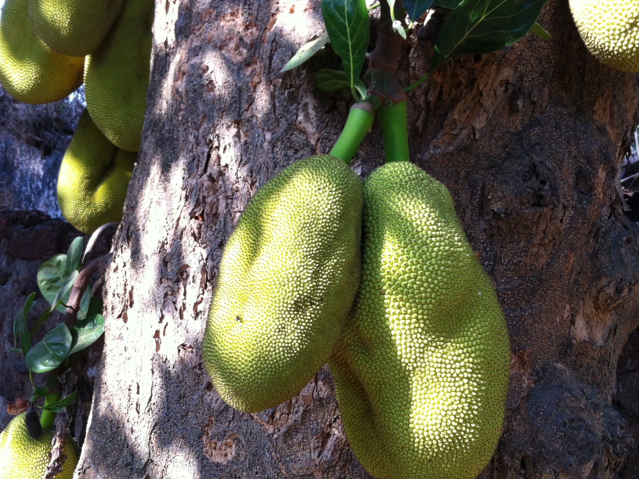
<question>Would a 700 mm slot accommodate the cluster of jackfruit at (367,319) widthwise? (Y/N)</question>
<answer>Y</answer>
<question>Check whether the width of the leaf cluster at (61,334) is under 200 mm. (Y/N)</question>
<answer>Y</answer>
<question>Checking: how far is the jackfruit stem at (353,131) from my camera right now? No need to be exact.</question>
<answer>roughly 1019 mm</answer>
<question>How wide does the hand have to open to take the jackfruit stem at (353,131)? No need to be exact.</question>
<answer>roughly 26 mm</answer>
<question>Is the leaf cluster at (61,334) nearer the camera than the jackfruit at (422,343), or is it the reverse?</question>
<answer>the jackfruit</answer>
